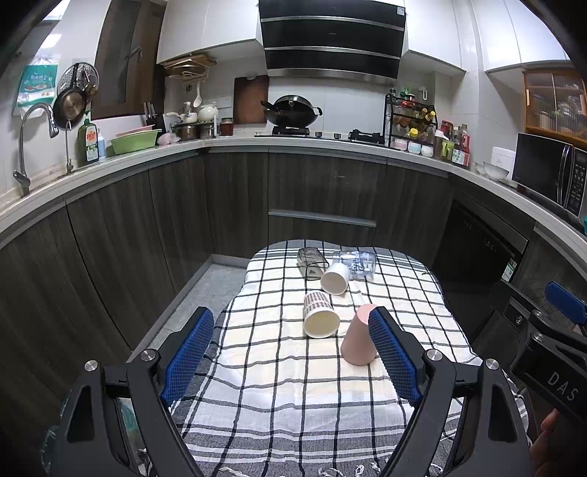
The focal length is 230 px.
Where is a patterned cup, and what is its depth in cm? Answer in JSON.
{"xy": [319, 313], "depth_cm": 41.6}
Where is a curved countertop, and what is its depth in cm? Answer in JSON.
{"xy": [234, 142], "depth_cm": 104.8}
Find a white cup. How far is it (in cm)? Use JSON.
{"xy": [335, 277], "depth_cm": 54.3}
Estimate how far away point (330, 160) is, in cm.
103.9
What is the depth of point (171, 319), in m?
1.033
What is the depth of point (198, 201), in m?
1.173
